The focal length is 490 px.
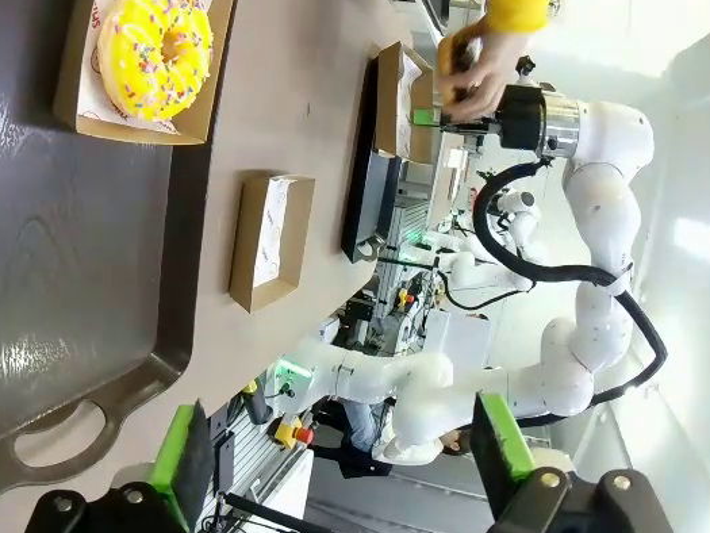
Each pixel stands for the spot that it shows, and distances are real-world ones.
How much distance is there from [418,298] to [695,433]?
6.219 feet

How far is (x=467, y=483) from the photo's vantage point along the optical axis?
372.5cm

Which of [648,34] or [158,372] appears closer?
[158,372]

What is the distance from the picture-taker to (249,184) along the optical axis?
477 millimetres

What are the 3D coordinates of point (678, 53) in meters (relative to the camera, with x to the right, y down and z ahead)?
(2.740, -1.756, 3.208)

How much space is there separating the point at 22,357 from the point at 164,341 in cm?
15.1

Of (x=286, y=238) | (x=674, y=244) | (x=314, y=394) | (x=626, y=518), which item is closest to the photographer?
(x=626, y=518)

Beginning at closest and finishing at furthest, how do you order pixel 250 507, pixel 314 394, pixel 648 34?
pixel 250 507 < pixel 314 394 < pixel 648 34

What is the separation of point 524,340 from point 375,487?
5.739ft

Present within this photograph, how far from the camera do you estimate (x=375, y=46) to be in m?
0.786

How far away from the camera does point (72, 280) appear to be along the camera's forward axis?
0.280m

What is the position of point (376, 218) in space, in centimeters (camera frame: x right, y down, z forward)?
(4.6, -10.2, 104.3)

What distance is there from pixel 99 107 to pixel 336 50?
43.6cm

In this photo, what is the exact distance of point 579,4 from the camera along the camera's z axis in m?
3.675

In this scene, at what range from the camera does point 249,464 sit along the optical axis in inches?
42.40

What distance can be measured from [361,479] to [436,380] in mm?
2979

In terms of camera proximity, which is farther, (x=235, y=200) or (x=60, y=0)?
(x=235, y=200)

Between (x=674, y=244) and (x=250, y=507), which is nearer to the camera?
(x=250, y=507)

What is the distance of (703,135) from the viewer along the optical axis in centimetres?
253.6

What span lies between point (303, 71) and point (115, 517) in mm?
538

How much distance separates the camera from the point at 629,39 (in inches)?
137.43

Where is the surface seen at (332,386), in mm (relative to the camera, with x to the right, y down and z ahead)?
(-51, 270, 1081)

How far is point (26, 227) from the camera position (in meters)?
0.235
